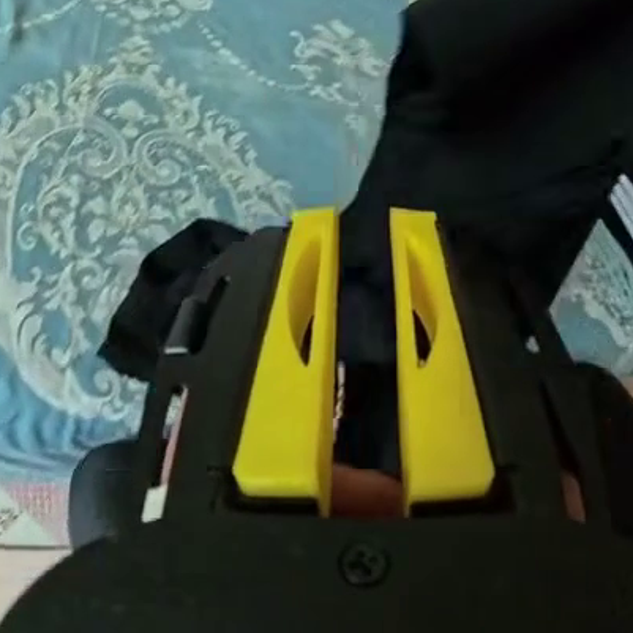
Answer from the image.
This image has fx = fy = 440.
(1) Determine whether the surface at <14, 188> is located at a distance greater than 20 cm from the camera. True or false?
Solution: true
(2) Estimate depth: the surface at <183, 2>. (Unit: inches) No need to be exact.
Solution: about 26 in
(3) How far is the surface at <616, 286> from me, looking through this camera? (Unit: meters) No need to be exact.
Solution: about 0.79 m
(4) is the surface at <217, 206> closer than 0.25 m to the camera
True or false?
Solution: false
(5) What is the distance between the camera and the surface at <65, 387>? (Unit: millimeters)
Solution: about 363 mm
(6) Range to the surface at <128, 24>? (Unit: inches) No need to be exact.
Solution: about 23 in
